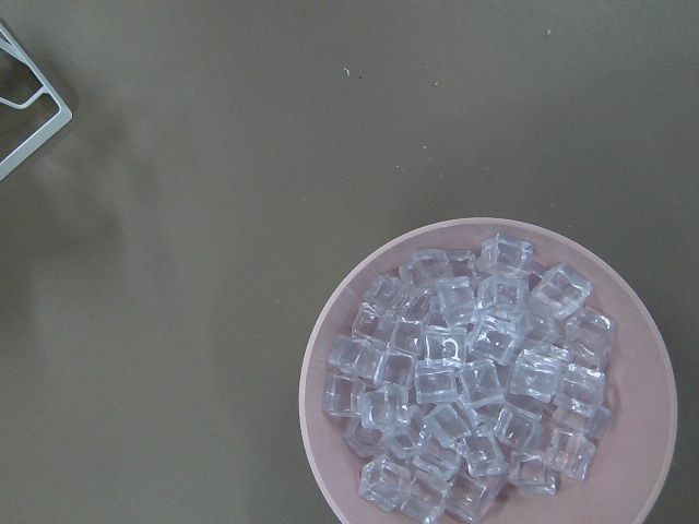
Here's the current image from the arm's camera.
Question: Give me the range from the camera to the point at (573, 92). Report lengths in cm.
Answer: ~37.5 centimetres

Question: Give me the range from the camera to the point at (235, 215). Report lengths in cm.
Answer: ~39.0 centimetres

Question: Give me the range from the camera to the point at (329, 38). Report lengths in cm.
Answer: ~39.6 centimetres

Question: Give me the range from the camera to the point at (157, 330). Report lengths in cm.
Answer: ~38.8 centimetres

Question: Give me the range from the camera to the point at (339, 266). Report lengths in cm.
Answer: ~38.0 centimetres

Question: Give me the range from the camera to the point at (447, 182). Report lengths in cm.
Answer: ~37.8 centimetres

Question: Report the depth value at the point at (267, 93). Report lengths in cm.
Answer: ~39.6 centimetres

